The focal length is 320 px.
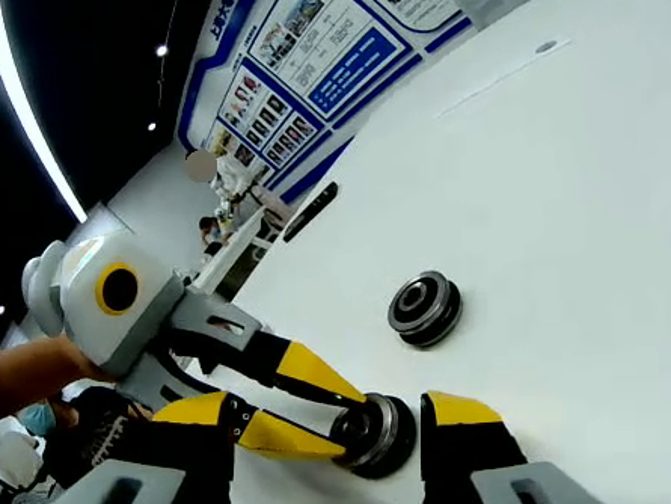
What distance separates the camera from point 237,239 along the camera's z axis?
2014 millimetres

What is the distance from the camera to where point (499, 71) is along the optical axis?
37.2 cm

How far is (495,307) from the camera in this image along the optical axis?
148mm

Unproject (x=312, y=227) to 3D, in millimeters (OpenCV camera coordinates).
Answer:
(-41, -45, 579)

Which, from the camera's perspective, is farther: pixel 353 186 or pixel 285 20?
pixel 285 20

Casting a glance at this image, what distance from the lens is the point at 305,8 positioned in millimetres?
1846

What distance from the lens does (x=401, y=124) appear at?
0.606m

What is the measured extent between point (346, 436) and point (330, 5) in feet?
8.017

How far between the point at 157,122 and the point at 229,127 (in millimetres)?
1074

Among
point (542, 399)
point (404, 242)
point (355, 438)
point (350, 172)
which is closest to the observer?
point (542, 399)

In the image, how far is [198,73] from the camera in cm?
279.5

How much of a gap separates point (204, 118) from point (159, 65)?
2.905ft

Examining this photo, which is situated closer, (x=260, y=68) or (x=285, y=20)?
(x=285, y=20)

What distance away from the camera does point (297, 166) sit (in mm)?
3295

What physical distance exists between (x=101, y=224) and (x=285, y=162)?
2.672 metres

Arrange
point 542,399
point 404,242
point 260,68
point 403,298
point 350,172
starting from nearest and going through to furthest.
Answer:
point 542,399 < point 403,298 < point 404,242 < point 350,172 < point 260,68

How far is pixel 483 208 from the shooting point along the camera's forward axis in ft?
0.697

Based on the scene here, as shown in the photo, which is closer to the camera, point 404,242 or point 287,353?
point 287,353

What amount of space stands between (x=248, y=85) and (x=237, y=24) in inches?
25.14

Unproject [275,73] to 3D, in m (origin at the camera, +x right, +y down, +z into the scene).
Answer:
(-0.521, -1.566, 2.453)

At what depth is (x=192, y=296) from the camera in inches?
7.12

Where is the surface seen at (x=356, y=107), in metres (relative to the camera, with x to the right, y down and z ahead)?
(0.178, -1.177, 2.426)

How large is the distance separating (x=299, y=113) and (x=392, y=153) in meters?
2.499
